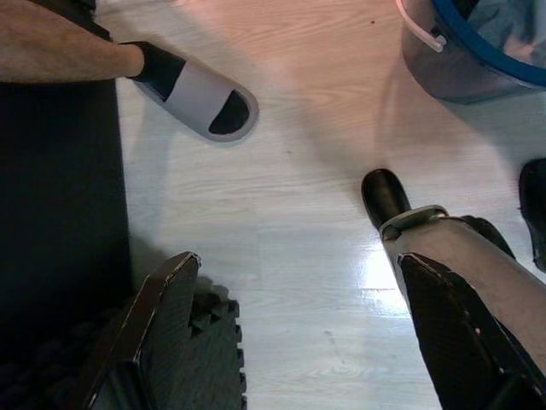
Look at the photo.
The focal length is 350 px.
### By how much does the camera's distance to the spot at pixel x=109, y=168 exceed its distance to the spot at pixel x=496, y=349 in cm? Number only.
58.6

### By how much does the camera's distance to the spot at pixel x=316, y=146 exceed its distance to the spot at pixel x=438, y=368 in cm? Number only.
52.8

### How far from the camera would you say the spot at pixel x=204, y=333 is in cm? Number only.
57.8

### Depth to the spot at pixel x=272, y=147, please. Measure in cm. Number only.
63.1

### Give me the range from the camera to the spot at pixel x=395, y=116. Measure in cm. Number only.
58.1

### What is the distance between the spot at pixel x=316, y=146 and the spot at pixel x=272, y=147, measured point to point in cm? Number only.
7.8

